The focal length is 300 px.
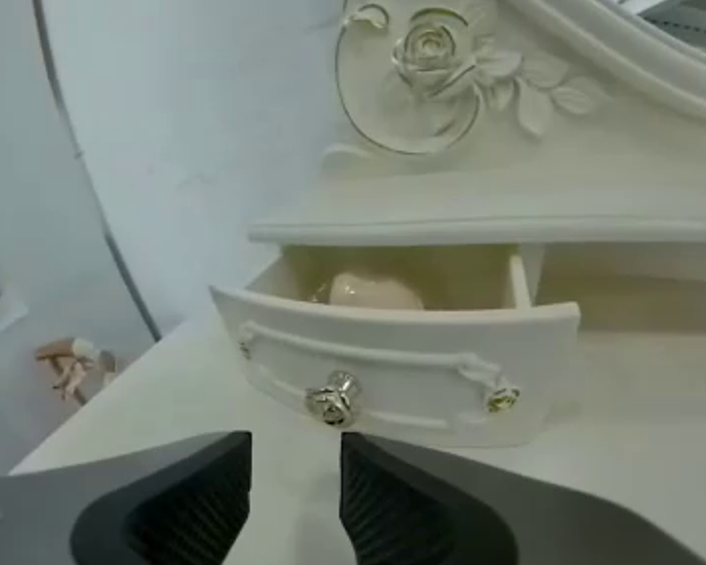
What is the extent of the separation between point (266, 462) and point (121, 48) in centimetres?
64.3

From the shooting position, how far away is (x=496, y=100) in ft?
0.749

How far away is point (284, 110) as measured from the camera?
0.337 meters

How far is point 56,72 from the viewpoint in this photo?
0.404 m

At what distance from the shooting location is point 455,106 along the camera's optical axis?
23.8cm

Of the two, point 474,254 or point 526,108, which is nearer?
point 474,254

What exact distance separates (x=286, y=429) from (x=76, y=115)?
78.9 cm

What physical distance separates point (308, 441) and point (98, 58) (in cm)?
71.5

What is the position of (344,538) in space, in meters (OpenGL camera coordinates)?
(0.000, -0.116, -0.111)

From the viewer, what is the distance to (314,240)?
18.1 cm

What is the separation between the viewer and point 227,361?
0.219 metres

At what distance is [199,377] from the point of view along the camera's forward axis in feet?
0.673

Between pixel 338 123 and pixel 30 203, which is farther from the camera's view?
pixel 30 203

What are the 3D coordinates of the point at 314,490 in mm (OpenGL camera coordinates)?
(-17, -106, -132)

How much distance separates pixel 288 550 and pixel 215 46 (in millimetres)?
511

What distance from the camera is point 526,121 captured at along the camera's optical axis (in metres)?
0.228

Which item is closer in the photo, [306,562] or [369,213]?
[306,562]
